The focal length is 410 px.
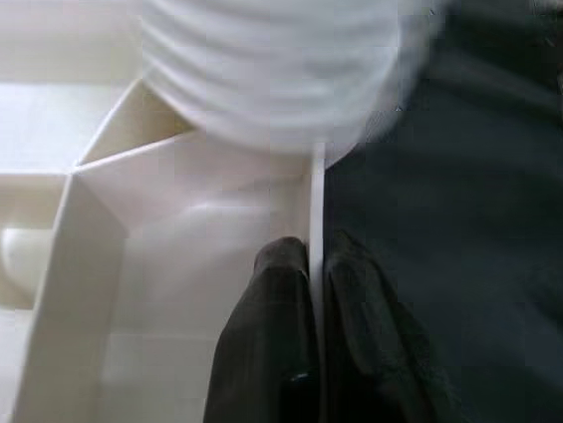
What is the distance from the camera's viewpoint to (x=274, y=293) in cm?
6.6

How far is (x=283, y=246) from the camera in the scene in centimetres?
8.4

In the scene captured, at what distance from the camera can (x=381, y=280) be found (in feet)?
0.243

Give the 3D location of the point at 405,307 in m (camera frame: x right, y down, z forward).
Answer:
(0.022, 0.017, 0.071)

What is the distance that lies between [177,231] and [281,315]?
10.1 centimetres

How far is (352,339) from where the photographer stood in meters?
0.061

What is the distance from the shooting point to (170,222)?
15.4cm

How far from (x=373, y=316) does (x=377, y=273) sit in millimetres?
13

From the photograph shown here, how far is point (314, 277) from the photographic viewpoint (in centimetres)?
8.0

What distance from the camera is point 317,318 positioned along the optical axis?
7.5 cm

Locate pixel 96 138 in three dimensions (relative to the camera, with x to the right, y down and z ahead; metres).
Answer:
(-0.071, -0.028, 0.155)

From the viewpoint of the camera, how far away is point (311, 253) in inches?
3.29

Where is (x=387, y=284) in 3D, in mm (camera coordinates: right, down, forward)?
(19, 13, 74)

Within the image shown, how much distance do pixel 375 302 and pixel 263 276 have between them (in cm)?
1.9

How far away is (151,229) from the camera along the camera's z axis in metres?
0.158

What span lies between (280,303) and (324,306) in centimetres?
1.2
